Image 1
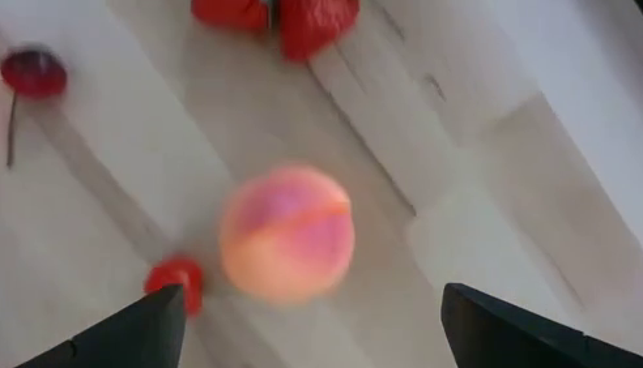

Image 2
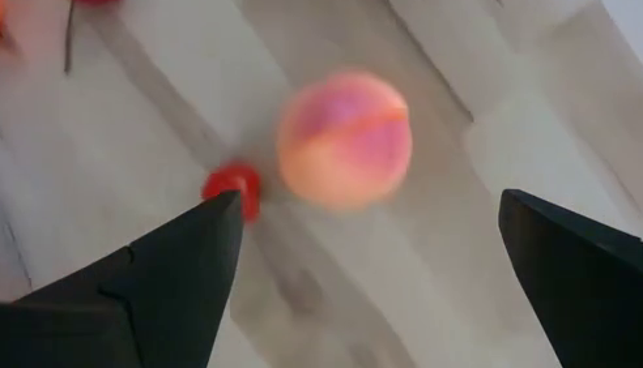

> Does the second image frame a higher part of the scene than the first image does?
No.
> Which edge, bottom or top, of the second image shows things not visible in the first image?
Bottom.
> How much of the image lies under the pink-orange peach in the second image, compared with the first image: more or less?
More.
